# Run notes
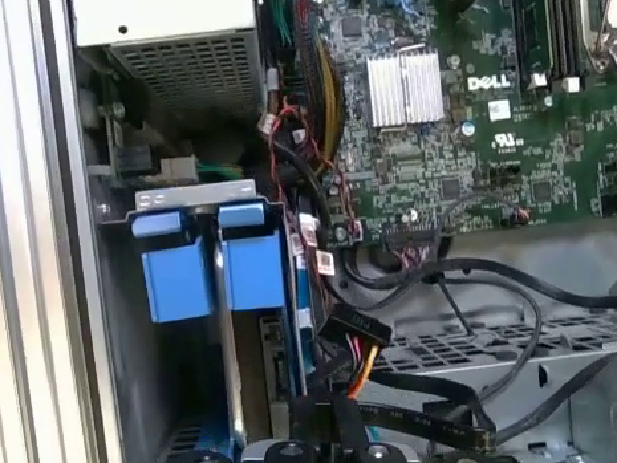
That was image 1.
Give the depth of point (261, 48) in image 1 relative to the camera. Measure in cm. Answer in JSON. {"answer_cm": 21}
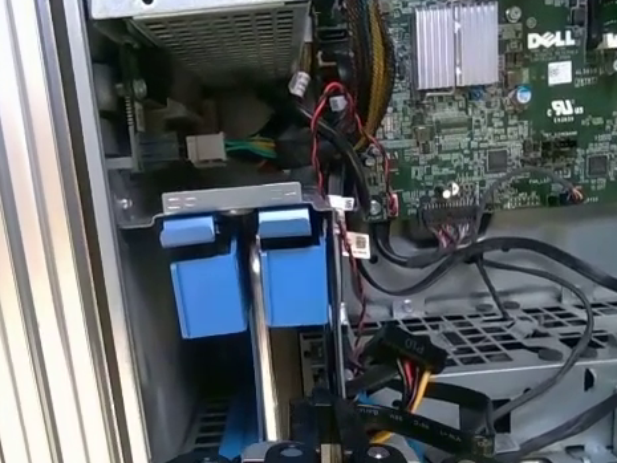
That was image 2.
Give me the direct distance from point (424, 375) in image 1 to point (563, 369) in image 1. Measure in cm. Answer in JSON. {"answer_cm": 7}
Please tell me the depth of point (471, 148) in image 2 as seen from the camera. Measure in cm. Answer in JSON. {"answer_cm": 30}
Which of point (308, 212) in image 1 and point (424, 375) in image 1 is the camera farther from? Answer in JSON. {"answer": "point (308, 212) in image 1"}
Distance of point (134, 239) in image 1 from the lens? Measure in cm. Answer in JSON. {"answer_cm": 19}
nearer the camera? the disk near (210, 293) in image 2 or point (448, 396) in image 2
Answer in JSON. {"answer": "disk near (210, 293) in image 2"}
